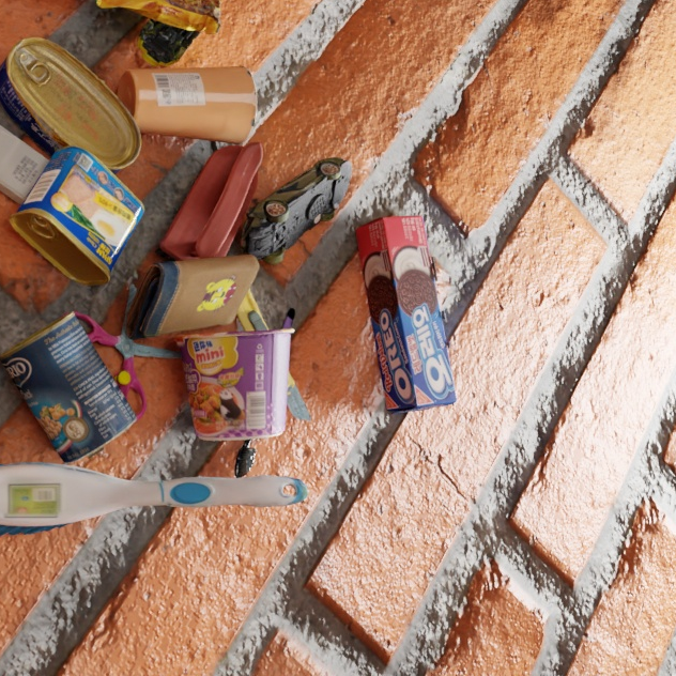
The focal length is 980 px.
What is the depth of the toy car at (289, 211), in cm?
100.7
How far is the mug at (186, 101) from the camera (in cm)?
96.1
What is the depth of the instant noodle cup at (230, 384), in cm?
91.2
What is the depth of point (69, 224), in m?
0.856
